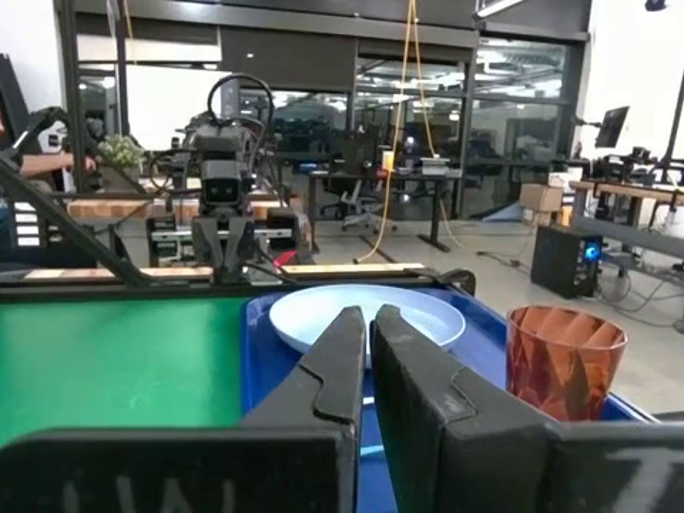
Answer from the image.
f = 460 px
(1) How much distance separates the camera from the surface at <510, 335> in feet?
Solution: Roughly 1.3 ft from the viewpoint.
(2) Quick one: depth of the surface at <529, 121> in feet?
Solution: That's 17.3 ft.
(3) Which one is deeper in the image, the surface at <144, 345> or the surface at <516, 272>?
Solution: The surface at <516, 272> is farther.
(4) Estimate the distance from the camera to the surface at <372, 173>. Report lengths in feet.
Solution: The depth is 12.7 ft.
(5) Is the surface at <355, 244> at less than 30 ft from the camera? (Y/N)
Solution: Y
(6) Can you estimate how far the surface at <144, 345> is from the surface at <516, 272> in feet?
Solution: The distance is about 12.0 ft.
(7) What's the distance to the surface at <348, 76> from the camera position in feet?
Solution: Its depth is about 14.9 ft.
